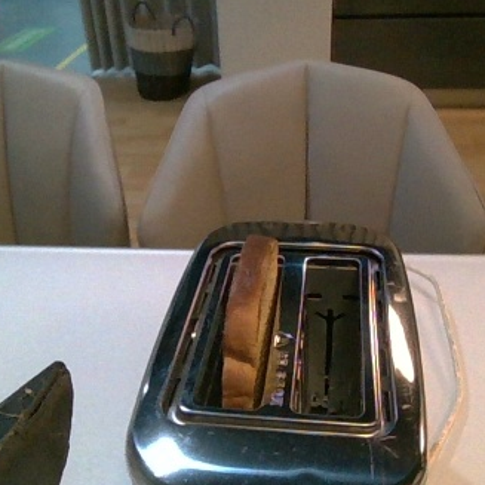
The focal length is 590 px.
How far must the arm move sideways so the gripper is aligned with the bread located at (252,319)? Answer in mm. left: 15 millimeters
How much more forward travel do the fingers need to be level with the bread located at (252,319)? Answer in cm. approx. 17.5 centimeters
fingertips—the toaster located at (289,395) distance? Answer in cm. approx. 20.8 centimeters
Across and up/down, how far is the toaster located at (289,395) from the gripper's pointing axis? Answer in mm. right: 4 millimeters, down: 144 millimeters
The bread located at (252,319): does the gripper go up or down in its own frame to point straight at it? down
